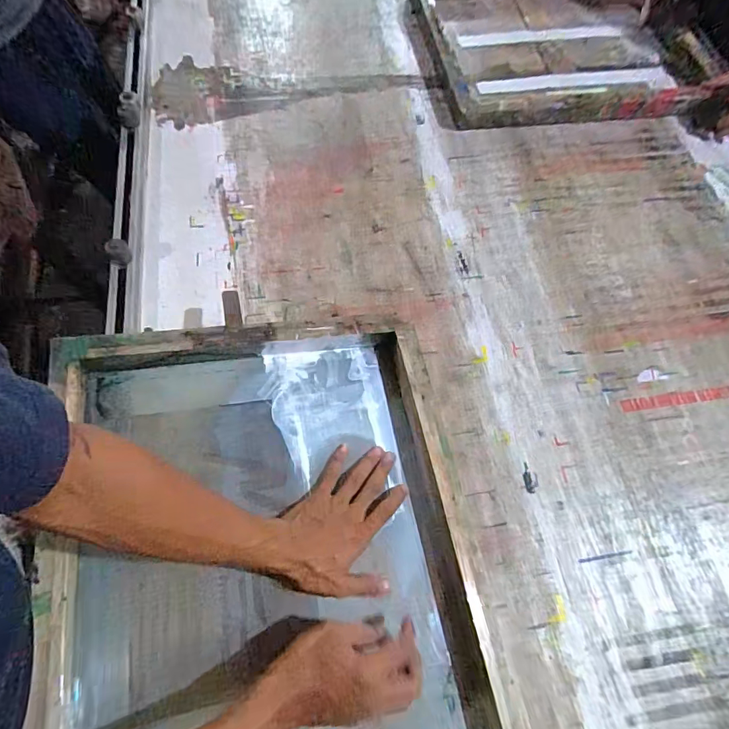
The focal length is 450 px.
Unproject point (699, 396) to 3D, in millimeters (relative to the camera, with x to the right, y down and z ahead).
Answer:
(489, 47, 678)

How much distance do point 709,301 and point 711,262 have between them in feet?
0.26

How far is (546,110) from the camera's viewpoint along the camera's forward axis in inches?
34.27

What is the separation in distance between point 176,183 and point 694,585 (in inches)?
37.81

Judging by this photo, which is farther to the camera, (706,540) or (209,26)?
(209,26)

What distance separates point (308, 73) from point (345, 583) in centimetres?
93.7

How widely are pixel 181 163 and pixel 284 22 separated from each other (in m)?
0.46

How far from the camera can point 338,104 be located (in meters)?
0.89

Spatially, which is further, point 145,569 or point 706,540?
point 706,540

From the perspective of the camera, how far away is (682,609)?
0.56 m

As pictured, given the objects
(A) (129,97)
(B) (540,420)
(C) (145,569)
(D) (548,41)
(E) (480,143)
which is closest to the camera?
(C) (145,569)

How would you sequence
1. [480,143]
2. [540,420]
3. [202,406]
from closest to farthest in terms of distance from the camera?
[202,406], [540,420], [480,143]

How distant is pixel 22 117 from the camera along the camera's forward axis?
3.170 ft

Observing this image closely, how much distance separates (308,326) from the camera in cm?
61.6

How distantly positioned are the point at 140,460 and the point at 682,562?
2.096 feet

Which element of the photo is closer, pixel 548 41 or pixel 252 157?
pixel 252 157

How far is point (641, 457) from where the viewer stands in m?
0.63

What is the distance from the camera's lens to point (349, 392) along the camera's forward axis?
631mm

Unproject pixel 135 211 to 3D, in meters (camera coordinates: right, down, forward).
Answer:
(-0.392, -0.262, 0.761)

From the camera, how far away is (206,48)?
0.89 metres

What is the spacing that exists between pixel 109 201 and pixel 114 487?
3.455 ft

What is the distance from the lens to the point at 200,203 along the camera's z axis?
30.05 inches

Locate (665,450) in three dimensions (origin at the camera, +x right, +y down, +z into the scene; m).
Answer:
(0.416, 0.118, 0.641)
